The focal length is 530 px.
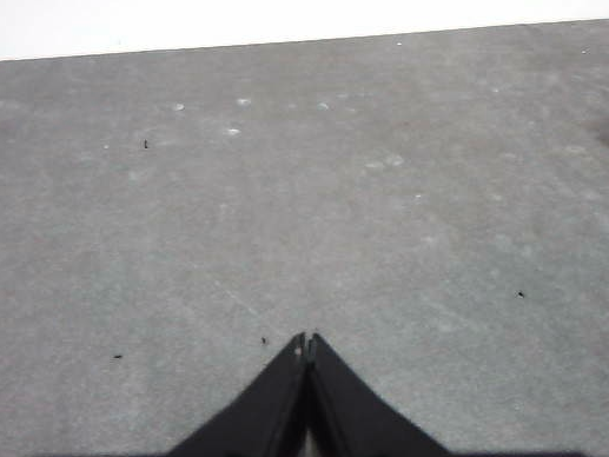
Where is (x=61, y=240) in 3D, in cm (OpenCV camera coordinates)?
(-15.7, 0.8, 34.8)

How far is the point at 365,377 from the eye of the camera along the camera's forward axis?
252mm

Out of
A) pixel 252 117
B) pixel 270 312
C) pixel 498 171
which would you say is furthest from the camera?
pixel 252 117

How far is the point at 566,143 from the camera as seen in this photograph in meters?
0.452

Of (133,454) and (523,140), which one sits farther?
(523,140)

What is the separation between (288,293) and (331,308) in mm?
27

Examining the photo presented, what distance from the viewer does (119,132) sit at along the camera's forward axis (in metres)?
0.484

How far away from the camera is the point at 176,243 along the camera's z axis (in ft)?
1.130

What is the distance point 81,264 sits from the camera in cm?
32.7

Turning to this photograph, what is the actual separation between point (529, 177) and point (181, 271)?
26.6 cm

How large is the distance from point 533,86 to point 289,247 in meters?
0.369

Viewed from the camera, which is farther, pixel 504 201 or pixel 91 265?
pixel 504 201

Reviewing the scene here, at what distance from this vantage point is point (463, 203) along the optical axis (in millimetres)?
378

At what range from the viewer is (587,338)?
27.1cm

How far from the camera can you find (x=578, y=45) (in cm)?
67.2

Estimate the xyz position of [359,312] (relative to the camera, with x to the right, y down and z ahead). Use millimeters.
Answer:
(30, 46, 289)

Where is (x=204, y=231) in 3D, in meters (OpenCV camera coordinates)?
(-0.066, 0.002, 0.354)

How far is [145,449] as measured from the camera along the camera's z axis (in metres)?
0.223

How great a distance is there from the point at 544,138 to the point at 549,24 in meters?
0.382

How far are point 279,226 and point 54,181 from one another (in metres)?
0.185

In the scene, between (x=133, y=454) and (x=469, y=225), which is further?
(x=469, y=225)

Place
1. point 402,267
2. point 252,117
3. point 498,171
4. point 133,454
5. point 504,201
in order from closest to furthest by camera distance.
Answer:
point 133,454, point 402,267, point 504,201, point 498,171, point 252,117

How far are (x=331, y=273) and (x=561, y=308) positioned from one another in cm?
12.7
